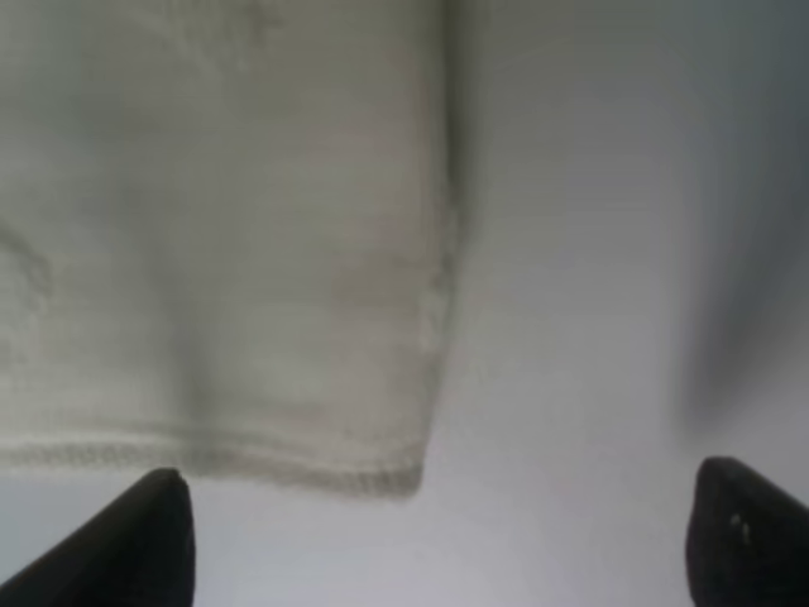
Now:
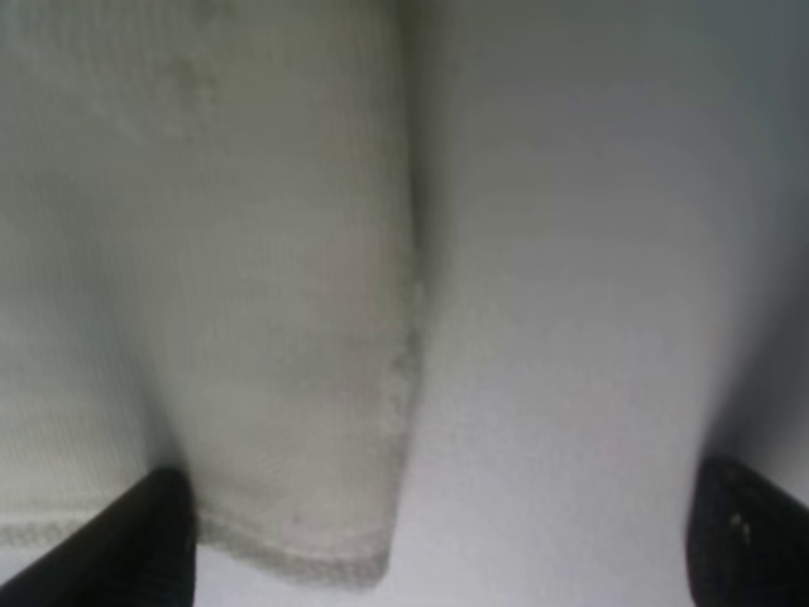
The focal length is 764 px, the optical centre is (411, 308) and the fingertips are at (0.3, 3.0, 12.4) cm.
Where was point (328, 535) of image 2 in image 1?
[374, 448]
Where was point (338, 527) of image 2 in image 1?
[383, 439]
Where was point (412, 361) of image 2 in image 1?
[447, 281]
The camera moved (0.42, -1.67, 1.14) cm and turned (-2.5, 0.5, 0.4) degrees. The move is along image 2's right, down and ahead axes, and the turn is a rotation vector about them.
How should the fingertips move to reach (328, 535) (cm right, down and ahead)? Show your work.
Same point in image 1: (374, 448)
Lens distortion: small
Corrected for the turn = (374, 448) rotated by (2.5, -0.5, -0.4) degrees = (368, 414)
Disparity in y = 414 - 535 = -121 px
Pixels from centre = 414 - 308 = 106 px
Depth = (focal length × move down - pixels from centre × move ahead) / disparity = (764 × (-1.67) - 106 × 1.14) / (-121) = (-1275.88 - 120.84) / (-121) = -1396.72 / (-121) = 11.5 cm
Right of the camera = (x - centre x) × depth / focal length = (328 - 411) × 11.5 / 764 = -1.2 cm
Down from the camera = (y - centre y) × depth / focal length = (535 - 308) × 11.5 / 764 = 3.4 cm
Offset = (right, down, depth) - fingertips = (-1.2, 3.4, 11.5) - (0.3, 3.0, 12.4) = (-1.5, 0.4, -0.9) cm
Between the fingers? yes
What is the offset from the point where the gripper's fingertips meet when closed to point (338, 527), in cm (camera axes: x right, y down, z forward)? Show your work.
Same point in image 1: (383, 439)
Lens distortion: small
Corrected for the turn = (383, 439) rotated by (2.5, -0.5, -0.4) degrees = (377, 405)
Disparity in y = 405 - 527 = -122 px
Pixels from centre = 405 - 308 = 97 px
Depth = (focal length × move down - pixels from centre × move ahead) / disparity = (764 × (-1.67) - 97 × 1.14) / (-122) = (-1275.88 - 110.58) / (-122) = -1386.46 / (-122) = 11.4 cm
Right of the camera = (x - centre x) × depth / focal length = (338 - 411) × 11.4 / 764 = -1.1 cm
Down from the camera = (y - centre y) × depth / focal length = (527 - 308) × 11.4 / 764 = 3.3 cm
Offset = (right, down, depth) - fingertips = (-1.1, 3.3, 11.4) - (0.3, 3.0, 12.4) = (-1.4, 0.3, -1.0) cm
Between the fingers? yes
